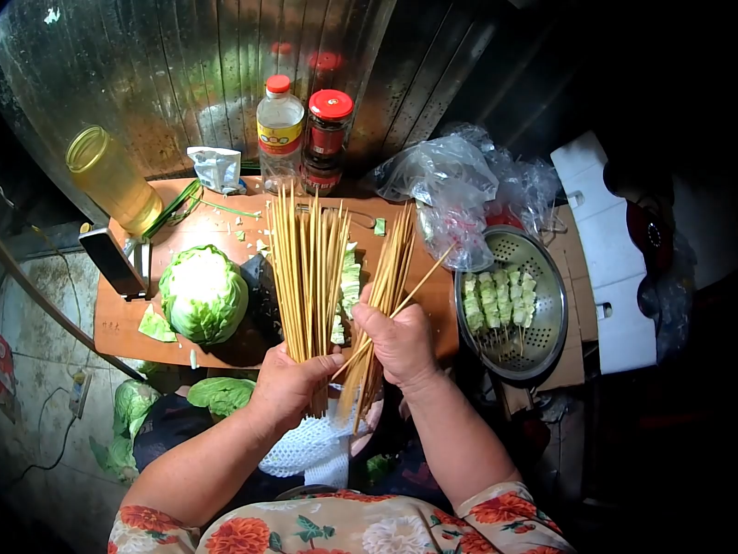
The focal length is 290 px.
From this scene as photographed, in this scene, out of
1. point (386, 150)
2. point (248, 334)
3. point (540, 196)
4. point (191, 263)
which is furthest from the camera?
point (540, 196)

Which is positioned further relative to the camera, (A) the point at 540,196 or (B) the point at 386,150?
(A) the point at 540,196

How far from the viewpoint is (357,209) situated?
582 millimetres

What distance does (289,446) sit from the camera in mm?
468

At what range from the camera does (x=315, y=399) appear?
290 mm

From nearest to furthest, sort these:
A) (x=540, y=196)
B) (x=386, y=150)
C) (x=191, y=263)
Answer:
(x=191, y=263) < (x=386, y=150) < (x=540, y=196)

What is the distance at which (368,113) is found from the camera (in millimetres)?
444

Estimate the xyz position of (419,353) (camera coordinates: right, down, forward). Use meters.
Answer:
(0.050, 0.075, 0.270)

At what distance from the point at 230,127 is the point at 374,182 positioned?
1.043 feet

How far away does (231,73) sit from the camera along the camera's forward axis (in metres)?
0.317

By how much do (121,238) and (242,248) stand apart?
310 millimetres

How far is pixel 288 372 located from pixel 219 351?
27.9cm

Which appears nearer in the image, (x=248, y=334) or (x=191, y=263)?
(x=191, y=263)

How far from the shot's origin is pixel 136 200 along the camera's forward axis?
15.25 inches

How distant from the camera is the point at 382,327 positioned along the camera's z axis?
0.271m

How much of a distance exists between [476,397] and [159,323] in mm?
861

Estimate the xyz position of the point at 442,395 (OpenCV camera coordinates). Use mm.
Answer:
(77, 124, 272)

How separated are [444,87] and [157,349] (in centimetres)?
70.3

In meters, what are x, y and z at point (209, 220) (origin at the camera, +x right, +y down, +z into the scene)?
(-0.322, -0.112, 0.501)

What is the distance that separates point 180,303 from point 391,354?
289 mm

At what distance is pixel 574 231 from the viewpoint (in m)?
0.663

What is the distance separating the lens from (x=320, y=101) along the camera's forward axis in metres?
0.351

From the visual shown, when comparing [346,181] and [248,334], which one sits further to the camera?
[346,181]
